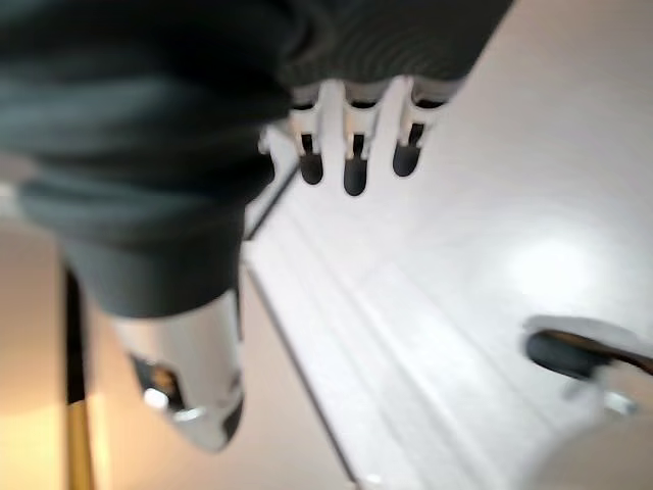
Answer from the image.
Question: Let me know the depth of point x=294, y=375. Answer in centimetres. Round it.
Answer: 77 cm.

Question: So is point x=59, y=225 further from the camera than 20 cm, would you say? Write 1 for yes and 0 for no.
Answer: 0

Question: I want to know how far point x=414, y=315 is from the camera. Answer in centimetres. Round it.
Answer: 67 cm.

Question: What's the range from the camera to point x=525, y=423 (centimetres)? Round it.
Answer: 53 cm.

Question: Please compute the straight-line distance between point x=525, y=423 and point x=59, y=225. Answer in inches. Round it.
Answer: 26 in.

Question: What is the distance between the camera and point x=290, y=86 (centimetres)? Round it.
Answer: 7 cm.

